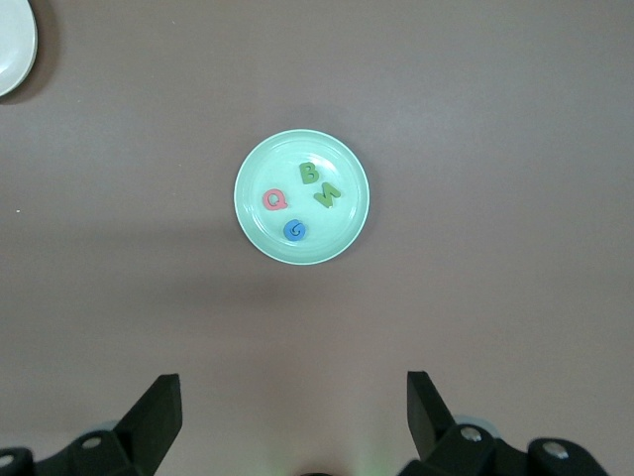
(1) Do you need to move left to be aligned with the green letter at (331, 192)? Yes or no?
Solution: no
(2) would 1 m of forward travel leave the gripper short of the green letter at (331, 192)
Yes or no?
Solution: no
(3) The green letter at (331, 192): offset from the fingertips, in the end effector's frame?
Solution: 0.033 m right / 0.081 m up / 0.423 m forward
